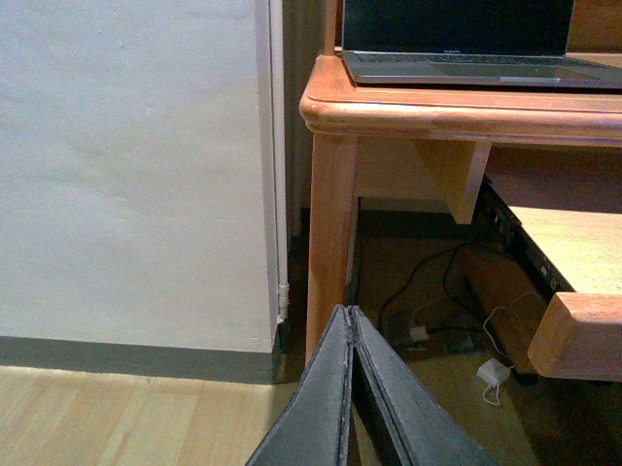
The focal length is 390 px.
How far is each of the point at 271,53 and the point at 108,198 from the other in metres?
0.386

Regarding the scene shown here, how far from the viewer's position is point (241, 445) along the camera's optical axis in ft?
2.685

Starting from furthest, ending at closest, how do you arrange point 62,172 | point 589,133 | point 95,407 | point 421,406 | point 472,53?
point 95,407 → point 62,172 → point 472,53 → point 589,133 → point 421,406

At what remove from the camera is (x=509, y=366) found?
99.0cm

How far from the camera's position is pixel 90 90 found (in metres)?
0.600

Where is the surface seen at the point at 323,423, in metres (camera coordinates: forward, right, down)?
(0.062, 0.002, 0.030)

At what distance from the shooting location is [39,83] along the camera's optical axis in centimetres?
59.6

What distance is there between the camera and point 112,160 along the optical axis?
65.9 centimetres

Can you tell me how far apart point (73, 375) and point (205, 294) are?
45.3 centimetres

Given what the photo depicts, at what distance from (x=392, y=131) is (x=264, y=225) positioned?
1.492 feet

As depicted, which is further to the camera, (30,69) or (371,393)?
(30,69)

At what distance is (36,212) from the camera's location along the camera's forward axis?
71.9 cm

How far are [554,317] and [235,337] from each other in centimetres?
78.3

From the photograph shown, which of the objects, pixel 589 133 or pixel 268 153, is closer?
pixel 589 133

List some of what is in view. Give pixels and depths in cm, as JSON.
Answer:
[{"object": "wall", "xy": [126, 165], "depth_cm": 66.3}, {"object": "desk leg", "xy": [330, 223], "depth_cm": 36.9}, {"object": "white adapter", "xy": [491, 373], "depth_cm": 95.7}]

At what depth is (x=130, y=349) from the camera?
0.919 m

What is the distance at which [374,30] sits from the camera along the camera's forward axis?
0.519 meters

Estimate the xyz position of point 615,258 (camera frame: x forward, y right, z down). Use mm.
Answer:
(252, 200, 13)
